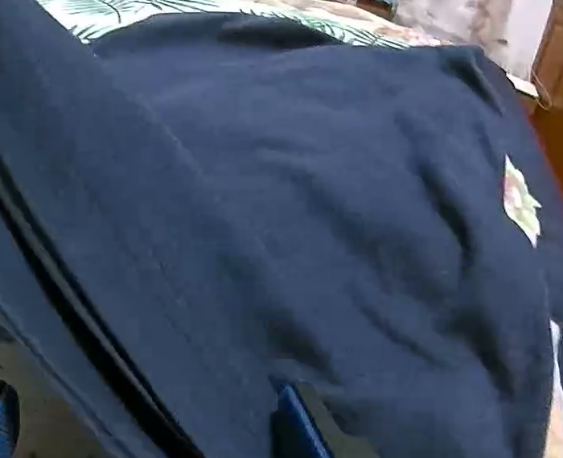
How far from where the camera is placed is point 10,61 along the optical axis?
11.6 cm

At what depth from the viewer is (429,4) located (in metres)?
1.887

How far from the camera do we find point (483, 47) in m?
1.943

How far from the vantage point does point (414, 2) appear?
1.899m

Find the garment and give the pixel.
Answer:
[314, 215]
